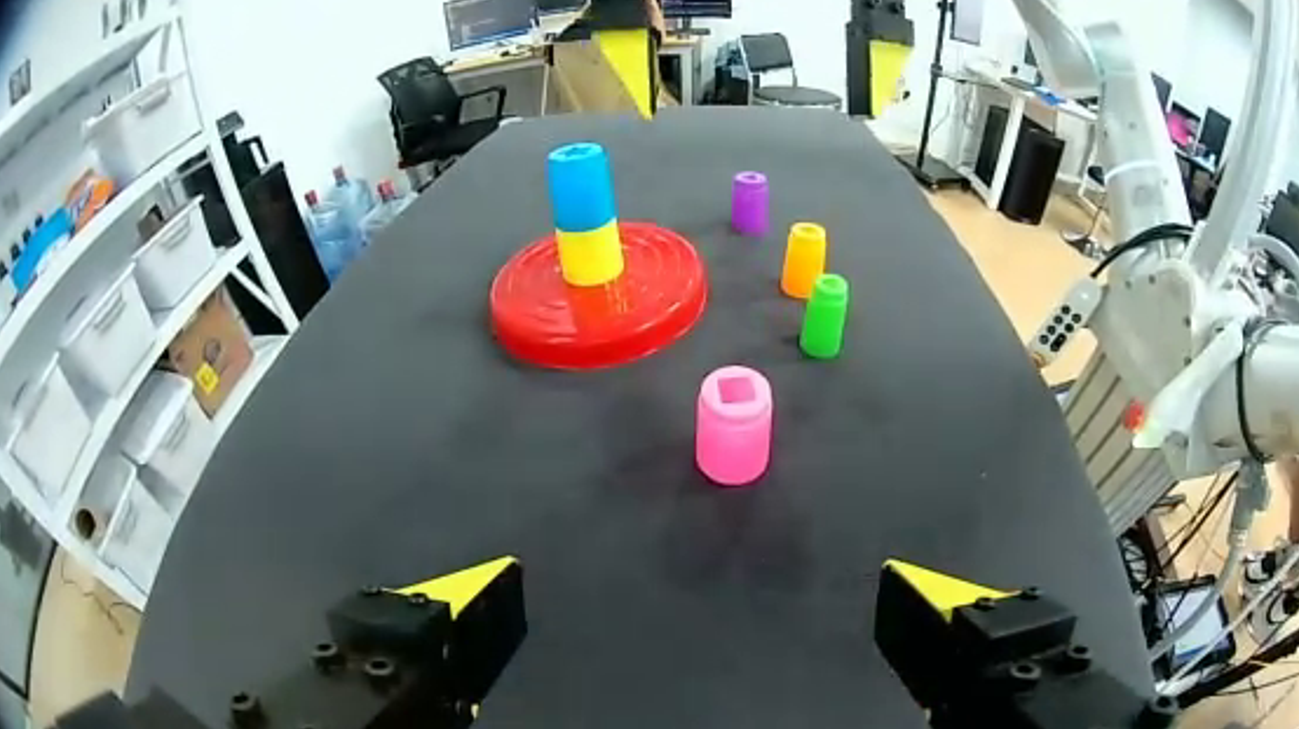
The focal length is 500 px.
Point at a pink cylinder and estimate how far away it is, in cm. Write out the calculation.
Location: (735, 420)
Endpoints: (695, 426), (772, 426)
Size in the image = 772 - 695 = 77 px
Physical size: about 3.9 cm
Distance = focal length * physical size / size in the image = 500 * 3.9 / 77 = 25.3 cm
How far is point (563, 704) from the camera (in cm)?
17.8
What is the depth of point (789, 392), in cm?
31.0
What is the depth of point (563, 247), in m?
0.342
